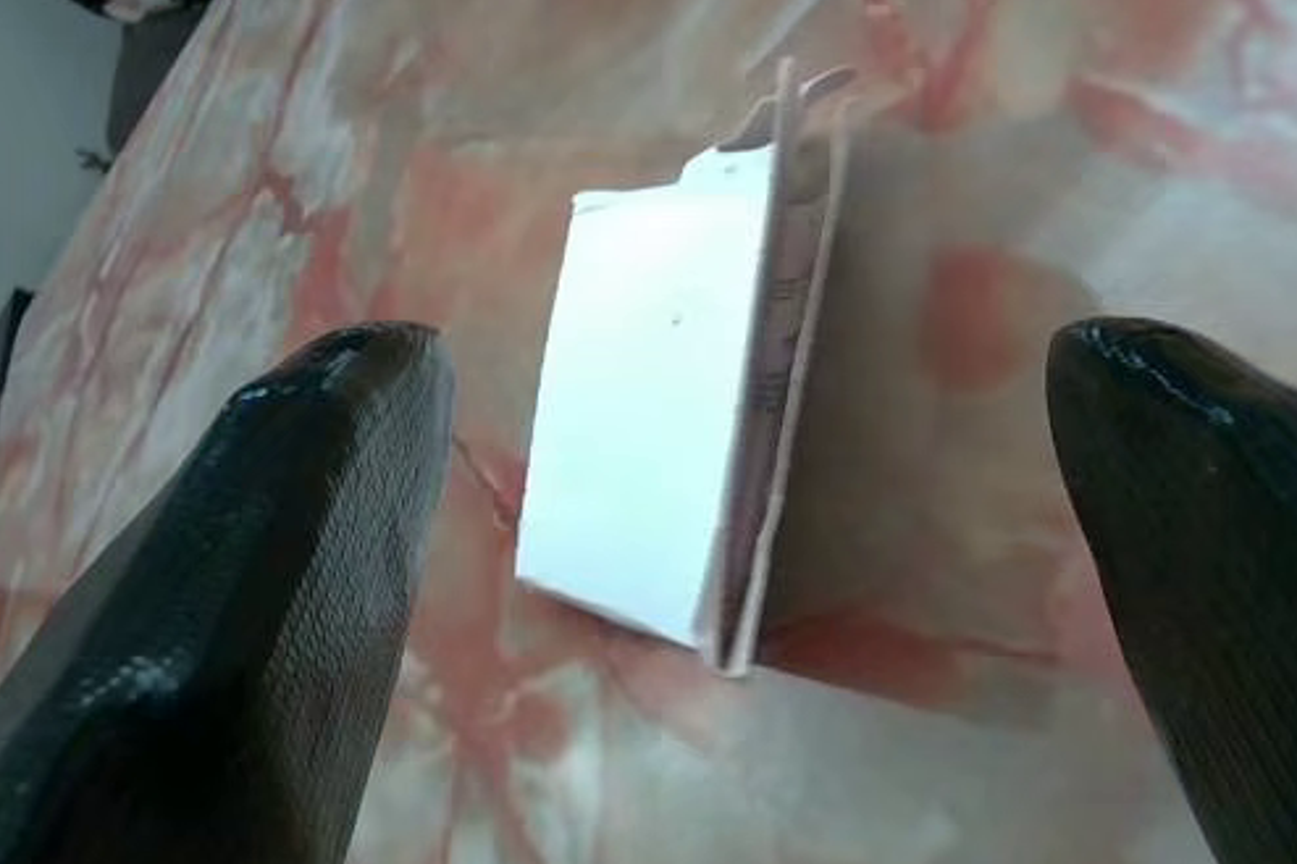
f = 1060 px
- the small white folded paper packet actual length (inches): 3.7
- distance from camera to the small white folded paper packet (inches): 7.5
